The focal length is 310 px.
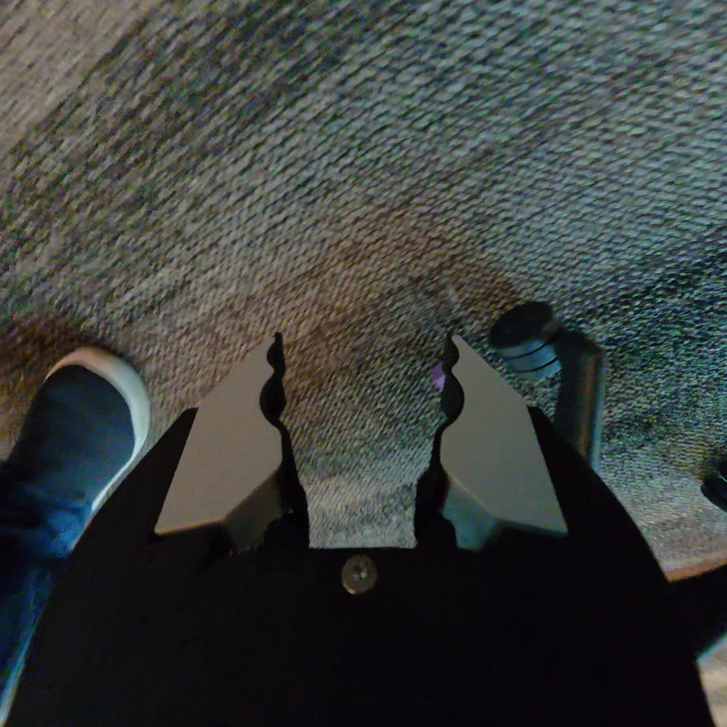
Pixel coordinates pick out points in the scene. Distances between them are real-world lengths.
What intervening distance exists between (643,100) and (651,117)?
14mm

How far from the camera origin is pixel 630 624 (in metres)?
0.05

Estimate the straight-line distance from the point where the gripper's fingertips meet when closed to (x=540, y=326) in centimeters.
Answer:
18.4

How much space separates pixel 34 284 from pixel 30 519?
0.787ft

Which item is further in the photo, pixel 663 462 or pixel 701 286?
pixel 663 462

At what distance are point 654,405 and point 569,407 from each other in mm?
215

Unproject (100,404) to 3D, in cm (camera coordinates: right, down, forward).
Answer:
(-28.4, 4.5, 32.9)

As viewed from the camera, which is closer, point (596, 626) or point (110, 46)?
point (596, 626)

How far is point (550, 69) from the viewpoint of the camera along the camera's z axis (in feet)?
0.71

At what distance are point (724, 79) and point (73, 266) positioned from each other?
0.55m

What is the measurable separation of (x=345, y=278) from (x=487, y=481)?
0.25 meters

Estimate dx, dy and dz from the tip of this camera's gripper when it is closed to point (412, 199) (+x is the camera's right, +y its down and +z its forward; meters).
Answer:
(0.041, -0.124, 0.106)

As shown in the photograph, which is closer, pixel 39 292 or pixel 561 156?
pixel 561 156

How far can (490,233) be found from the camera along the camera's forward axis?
270 mm

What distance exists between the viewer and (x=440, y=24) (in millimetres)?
207

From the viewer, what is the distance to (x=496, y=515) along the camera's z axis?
6.2 cm

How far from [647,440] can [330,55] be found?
0.52m

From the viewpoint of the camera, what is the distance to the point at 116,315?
0.31 m

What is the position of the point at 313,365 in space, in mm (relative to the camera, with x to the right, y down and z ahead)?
(-55, 2, 337)

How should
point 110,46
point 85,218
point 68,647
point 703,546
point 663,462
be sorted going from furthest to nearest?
point 703,546 > point 663,462 > point 85,218 > point 110,46 > point 68,647

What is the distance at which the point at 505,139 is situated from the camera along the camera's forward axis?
237mm

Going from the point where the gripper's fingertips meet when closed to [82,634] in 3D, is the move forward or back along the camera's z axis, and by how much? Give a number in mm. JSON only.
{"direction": "back", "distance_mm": 107}

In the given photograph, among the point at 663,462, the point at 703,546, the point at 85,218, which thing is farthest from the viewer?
the point at 703,546

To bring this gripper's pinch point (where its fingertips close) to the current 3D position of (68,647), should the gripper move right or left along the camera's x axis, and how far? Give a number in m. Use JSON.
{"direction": "left", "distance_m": 0.044}

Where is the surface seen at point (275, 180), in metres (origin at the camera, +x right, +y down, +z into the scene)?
(-0.073, -0.152, 0.253)

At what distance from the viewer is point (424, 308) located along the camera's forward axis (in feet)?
1.00

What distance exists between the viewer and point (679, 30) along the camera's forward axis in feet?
0.68
